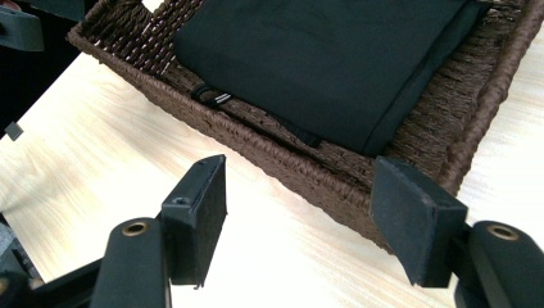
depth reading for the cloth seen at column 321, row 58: 0.26m
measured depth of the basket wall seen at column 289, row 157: 0.15m
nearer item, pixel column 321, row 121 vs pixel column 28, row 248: pixel column 321, row 121
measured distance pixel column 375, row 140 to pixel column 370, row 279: 0.11m
